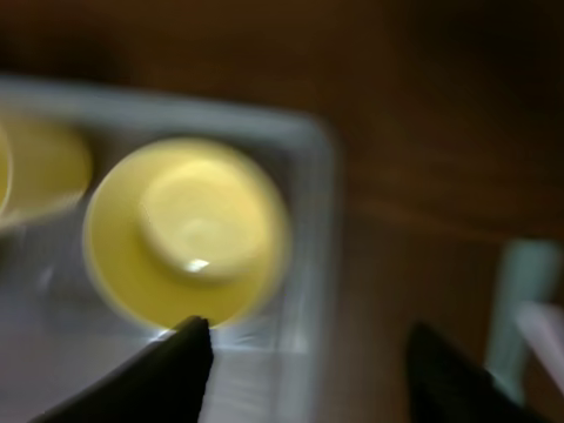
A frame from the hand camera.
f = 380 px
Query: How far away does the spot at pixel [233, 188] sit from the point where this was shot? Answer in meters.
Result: 0.274 meters
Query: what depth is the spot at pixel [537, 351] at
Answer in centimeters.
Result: 28.3 centimeters
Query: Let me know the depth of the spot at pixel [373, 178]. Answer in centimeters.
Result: 27.1 centimeters
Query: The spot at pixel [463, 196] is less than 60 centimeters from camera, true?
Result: yes
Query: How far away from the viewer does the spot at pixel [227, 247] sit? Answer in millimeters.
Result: 280 millimeters
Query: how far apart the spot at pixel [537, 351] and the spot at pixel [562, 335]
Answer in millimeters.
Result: 22 millimeters
